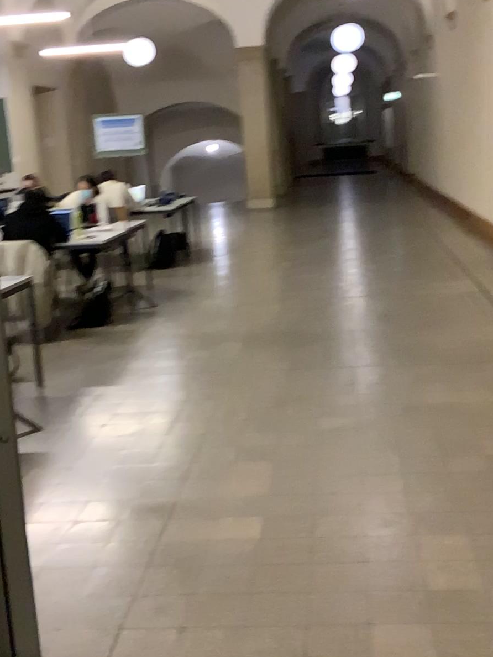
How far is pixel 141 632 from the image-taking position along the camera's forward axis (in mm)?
2850

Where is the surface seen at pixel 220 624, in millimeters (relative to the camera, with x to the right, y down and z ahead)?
(-82, 935, 2870)

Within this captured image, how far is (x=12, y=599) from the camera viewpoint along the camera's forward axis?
1.55 m

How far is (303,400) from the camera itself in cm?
500

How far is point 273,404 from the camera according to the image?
497cm

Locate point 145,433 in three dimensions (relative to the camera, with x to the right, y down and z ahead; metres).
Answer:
(-0.53, 0.55, 4.69)

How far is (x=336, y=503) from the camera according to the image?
3.70 metres

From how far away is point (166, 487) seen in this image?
400cm

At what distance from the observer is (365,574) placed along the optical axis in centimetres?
312

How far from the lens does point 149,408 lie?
5.05 metres

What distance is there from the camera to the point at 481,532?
3360 millimetres
